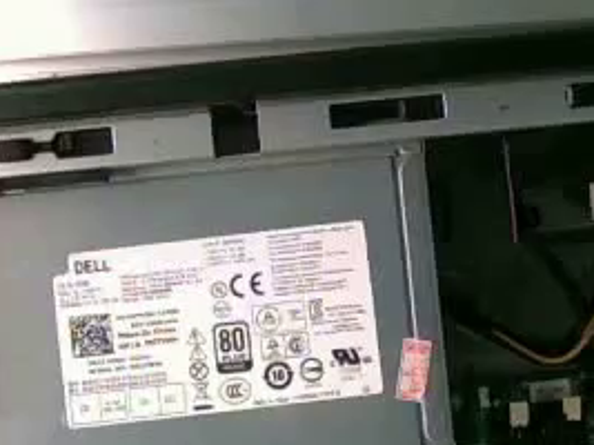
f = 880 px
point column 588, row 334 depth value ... 12 in.
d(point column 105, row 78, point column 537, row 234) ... 8 in.
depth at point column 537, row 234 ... 14 in.
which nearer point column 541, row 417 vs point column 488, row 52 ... Point column 488, row 52.
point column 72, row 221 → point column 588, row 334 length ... 7 in.
